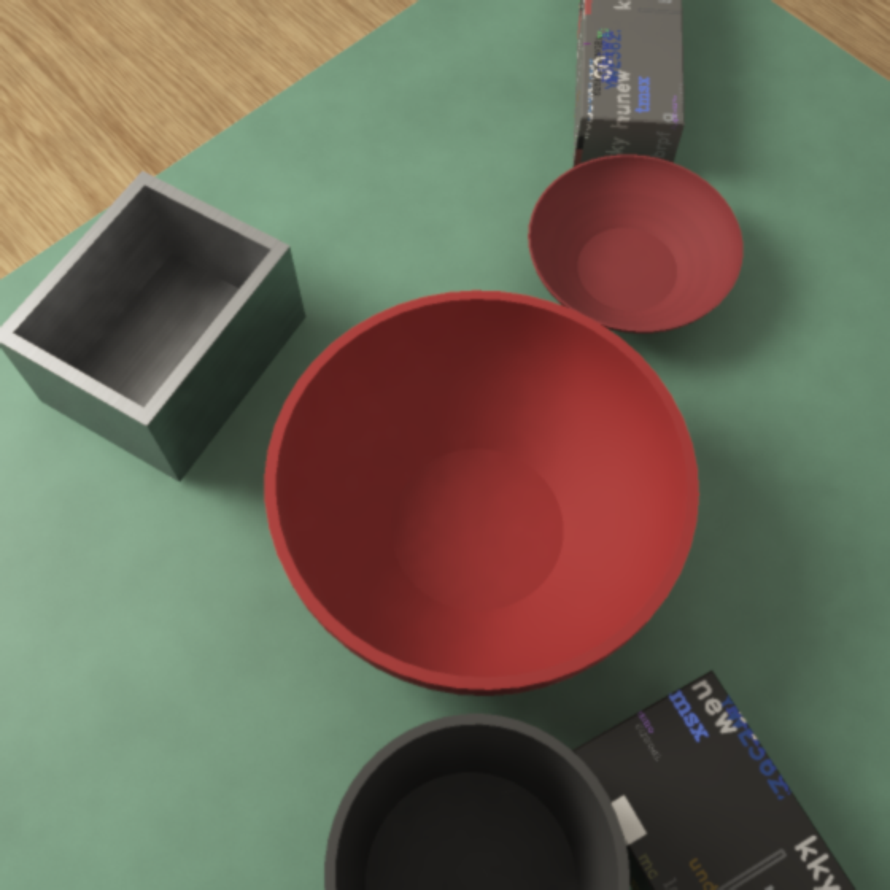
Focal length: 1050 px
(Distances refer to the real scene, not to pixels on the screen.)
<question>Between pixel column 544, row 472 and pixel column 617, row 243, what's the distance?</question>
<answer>12.3 cm</answer>
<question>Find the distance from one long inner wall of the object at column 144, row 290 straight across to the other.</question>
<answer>6.4 cm</answer>
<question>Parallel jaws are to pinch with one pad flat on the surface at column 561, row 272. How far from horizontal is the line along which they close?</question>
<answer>56 degrees</answer>
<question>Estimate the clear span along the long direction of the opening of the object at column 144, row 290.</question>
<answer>8.4 cm</answer>
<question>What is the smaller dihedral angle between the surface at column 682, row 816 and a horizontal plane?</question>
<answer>0 degrees</answer>
